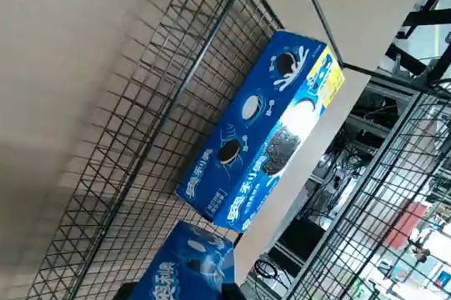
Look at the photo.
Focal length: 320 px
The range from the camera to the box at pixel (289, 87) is 26 centimeters.
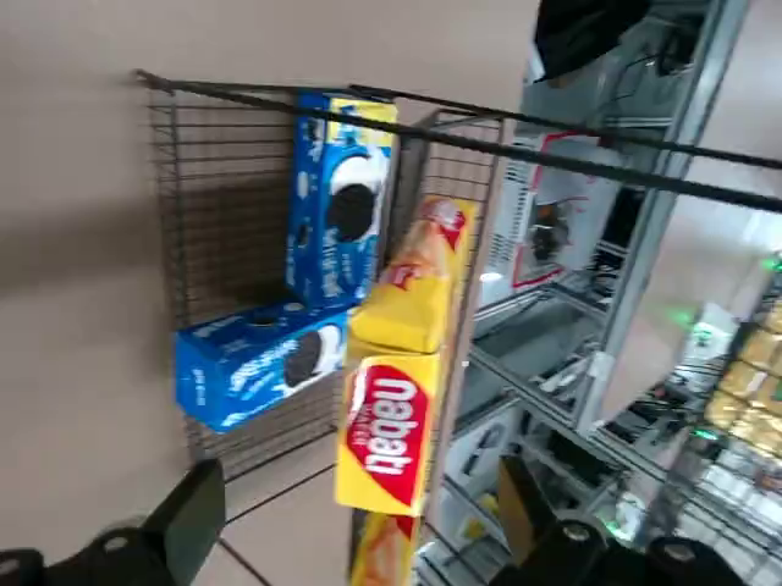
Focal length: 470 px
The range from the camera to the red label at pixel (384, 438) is 18 centimeters.
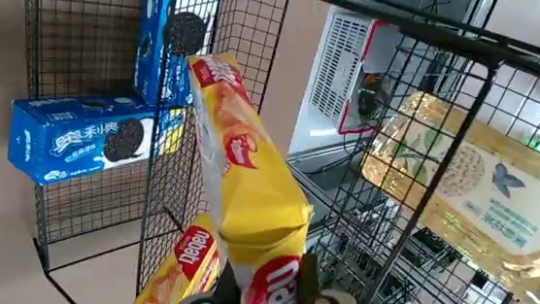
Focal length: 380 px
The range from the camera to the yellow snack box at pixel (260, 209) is 12 centimeters.
